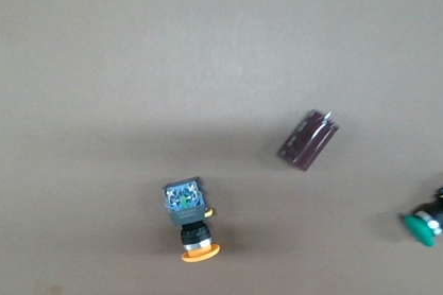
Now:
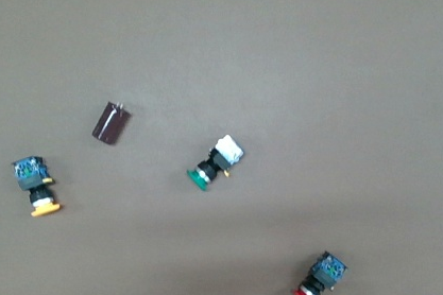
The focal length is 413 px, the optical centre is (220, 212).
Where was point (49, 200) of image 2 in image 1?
[208, 241]
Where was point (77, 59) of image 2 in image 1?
[270, 40]
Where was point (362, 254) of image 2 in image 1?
out of view
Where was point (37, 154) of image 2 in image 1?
[196, 174]
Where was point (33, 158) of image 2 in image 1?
[194, 182]
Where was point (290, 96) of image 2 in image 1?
out of view
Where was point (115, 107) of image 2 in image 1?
[327, 121]
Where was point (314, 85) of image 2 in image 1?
out of view
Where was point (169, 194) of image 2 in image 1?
[369, 242]
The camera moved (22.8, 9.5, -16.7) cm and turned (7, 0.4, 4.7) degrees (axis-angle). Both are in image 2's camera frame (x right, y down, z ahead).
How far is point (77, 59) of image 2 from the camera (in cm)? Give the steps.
In image 1: (270, 40)
Lens distortion: small
Corrected for the turn = (270, 40) rotated by (-7, -0.4, -4.7) degrees = (253, 93)
Disparity in x = 253 - 77 = 176 px
Pixels from centre = 253 - 220 = 33 px
Depth = (focal length * move right - pixels from centre * move ahead) / disparity = (413 * 22.8 - 33 * (-16.7)) / 176 = (9416.4 - (-551.1)) / 176 = 9967.5 / 176 = 56.6 cm
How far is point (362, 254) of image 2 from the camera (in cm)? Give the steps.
In image 1: out of view, so can't triangulate
Depth by eye ≈ 59.5 cm
